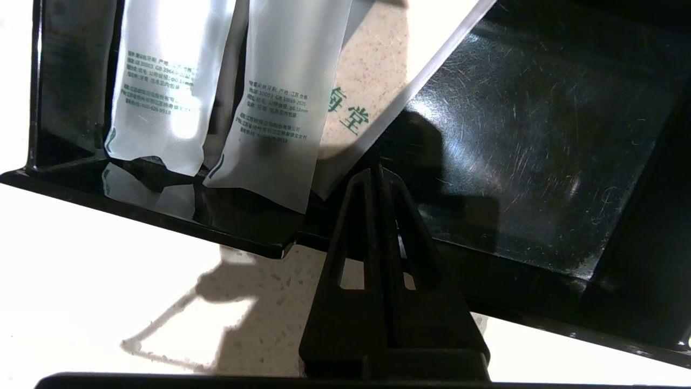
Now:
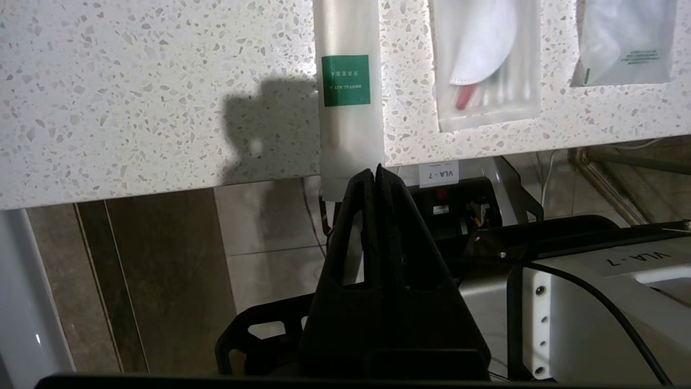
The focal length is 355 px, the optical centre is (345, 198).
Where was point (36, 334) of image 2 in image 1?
out of view
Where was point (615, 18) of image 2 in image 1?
out of view
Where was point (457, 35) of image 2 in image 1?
out of view
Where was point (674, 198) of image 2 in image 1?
out of view
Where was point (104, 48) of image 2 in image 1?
out of view
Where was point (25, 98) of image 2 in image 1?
out of view
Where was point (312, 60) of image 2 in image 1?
out of view
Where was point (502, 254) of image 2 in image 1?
out of view
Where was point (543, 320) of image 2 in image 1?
out of view
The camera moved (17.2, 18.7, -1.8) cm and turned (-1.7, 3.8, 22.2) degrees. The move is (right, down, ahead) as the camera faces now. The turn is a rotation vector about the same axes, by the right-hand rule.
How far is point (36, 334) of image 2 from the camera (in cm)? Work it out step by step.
In image 1: out of view, so can't triangulate
Depth by eye ≈ 47.7 cm
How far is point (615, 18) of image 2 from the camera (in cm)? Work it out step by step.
In image 1: out of view, so can't triangulate
Depth by eye ≈ 21.0 cm
